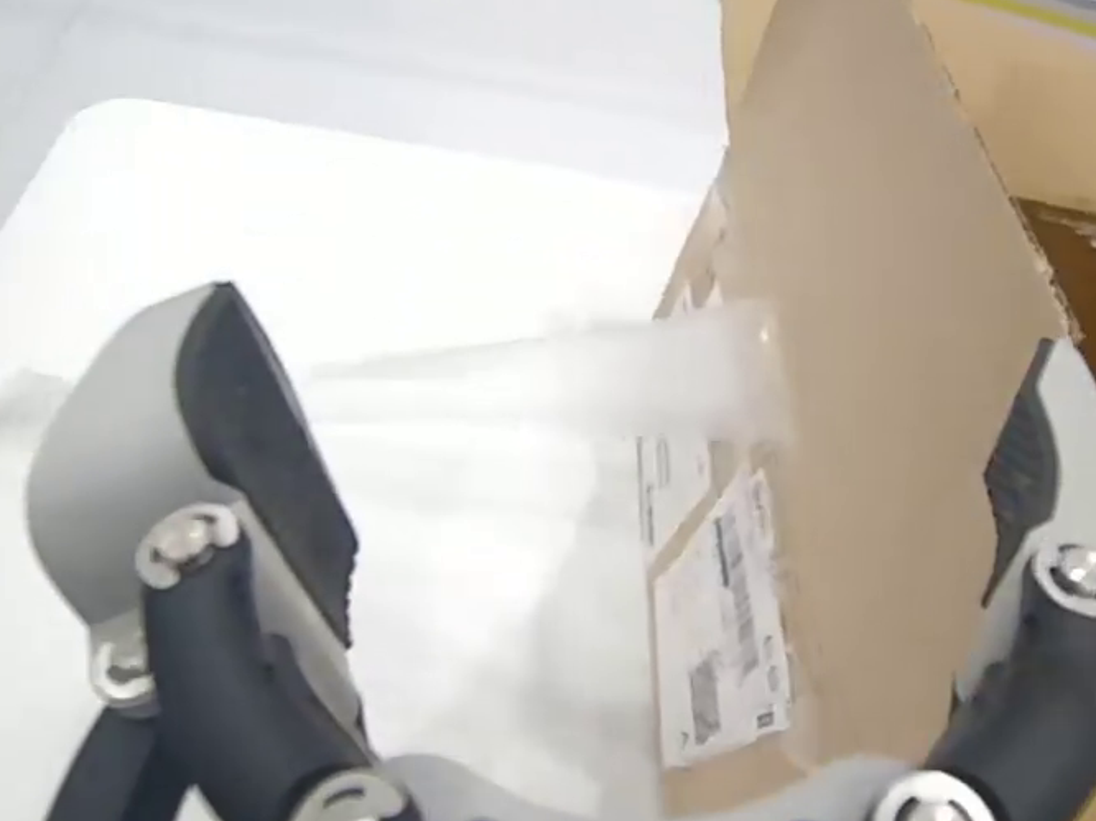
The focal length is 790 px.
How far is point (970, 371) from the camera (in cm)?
15.7
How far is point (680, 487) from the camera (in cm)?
33.4
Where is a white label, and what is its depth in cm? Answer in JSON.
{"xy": [724, 691], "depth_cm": 26.1}
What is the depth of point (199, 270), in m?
0.411
